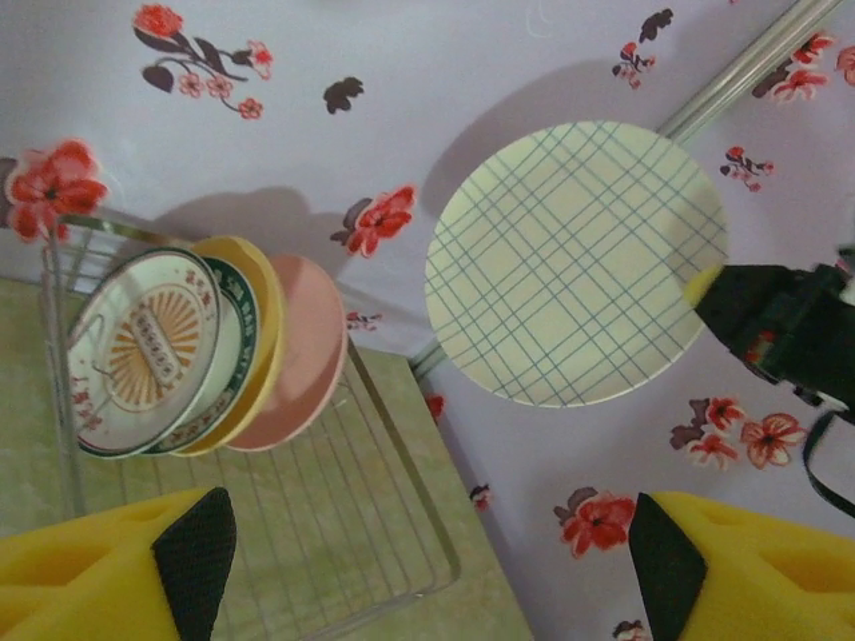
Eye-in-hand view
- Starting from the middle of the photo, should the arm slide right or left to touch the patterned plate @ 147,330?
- left
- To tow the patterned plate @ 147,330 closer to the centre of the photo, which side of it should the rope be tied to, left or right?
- right
